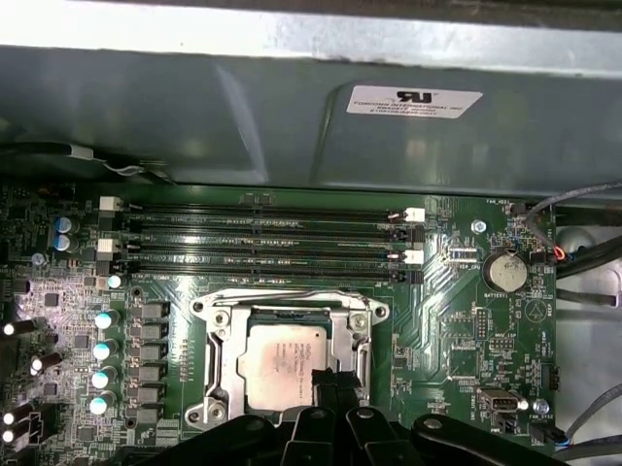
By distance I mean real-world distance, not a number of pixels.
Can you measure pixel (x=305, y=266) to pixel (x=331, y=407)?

The direct distance between pixel (x=305, y=266) and pixel (x=331, y=407) works out to 8.8 centimetres.

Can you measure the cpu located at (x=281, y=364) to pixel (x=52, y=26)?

The direct distance between the cpu located at (x=281, y=364) and pixel (x=52, y=26) works out to 16.7 centimetres.

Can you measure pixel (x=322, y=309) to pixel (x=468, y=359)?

The direct distance between pixel (x=322, y=309) and pixel (x=468, y=359) works out to 8.3 centimetres.

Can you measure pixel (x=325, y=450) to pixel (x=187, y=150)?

The direct distance between pixel (x=325, y=450) and pixel (x=187, y=150) works out to 12.0 centimetres.

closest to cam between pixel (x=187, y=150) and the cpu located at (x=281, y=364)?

Of pixel (x=187, y=150) and the cpu located at (x=281, y=364), the one in front from the camera's view is pixel (x=187, y=150).

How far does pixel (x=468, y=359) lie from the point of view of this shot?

The camera sees pixel (x=468, y=359) at a depth of 20.2 centimetres.

